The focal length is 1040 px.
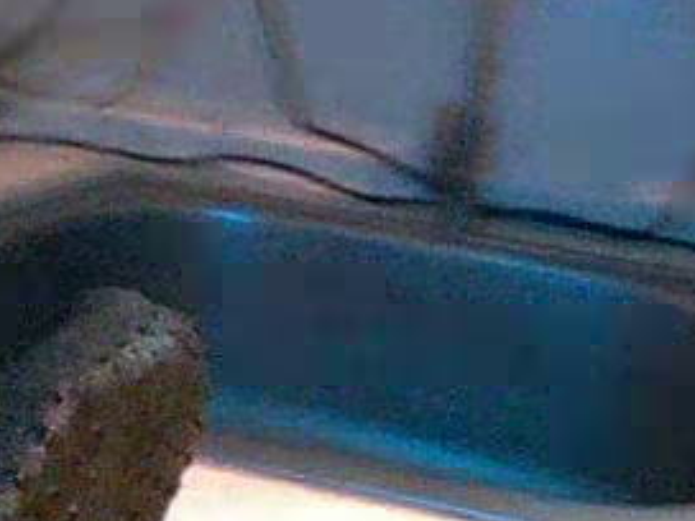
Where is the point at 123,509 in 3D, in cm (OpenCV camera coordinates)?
(-1.7, 2.0, 8.4)

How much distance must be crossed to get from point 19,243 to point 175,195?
0.14 metres

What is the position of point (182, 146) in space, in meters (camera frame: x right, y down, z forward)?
(-0.126, -0.089, 0.822)

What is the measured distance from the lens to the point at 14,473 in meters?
0.07

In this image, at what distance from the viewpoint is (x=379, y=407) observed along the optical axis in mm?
714

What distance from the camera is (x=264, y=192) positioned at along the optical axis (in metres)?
0.77

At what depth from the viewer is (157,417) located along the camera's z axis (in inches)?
3.55

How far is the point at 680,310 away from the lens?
24.70 inches

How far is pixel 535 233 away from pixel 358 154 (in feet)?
0.48

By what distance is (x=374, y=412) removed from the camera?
0.72 m

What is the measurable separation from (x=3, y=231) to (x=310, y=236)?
7.66 inches

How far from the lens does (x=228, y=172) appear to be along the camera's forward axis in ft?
2.66

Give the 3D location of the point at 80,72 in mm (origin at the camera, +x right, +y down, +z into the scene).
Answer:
(-209, -149, 844)

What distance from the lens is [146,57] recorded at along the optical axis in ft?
2.69

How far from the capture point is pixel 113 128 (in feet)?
2.75

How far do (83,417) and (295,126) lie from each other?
2.405ft
